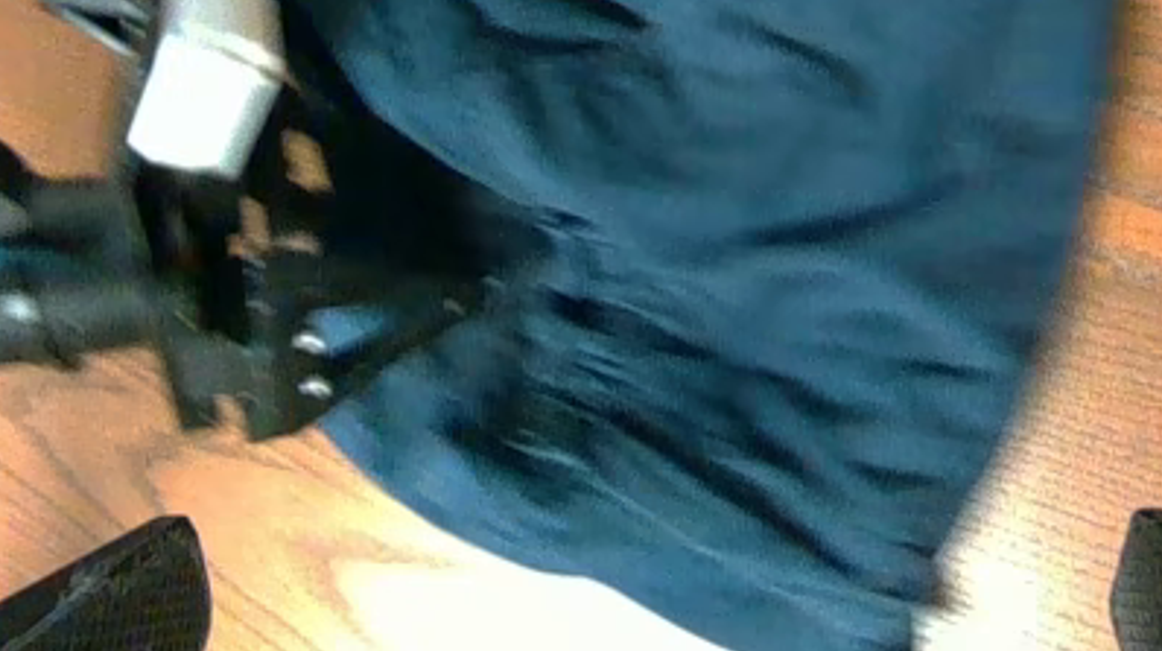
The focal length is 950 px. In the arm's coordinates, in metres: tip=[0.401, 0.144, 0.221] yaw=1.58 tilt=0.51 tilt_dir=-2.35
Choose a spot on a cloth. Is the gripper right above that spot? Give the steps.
Cloth: at (716, 4)
Spot straight below the gripper: (914, 303)
Gap right in the image ≈ -0.065 m
Gap up in the image ≈ 0.098 m
Image right, in the arm's axes = (cos(yaw), sin(yaw)) = (cos(1.58), sin(1.58)) = (-0.009, 1.000)
Image up, in the arm's axes = (-sin(yaw), cos(yaw)) = (-1.000, -0.009)
Move = gap right · image right + gap up · image up = -0.065 · (-0.009, 1.000) + 0.098 · (-1.000, -0.009) = (-0.097, -0.066) m
Goal = tip + move = (0.401, 0.144) + (-0.097, -0.066) = (0.304, 0.078) m
Distance to move = √((-0.097)² + (-0.066)²) = 0.117 m
Lined up (within 0.02 m)? 0.117 ≥ 0.02, so no
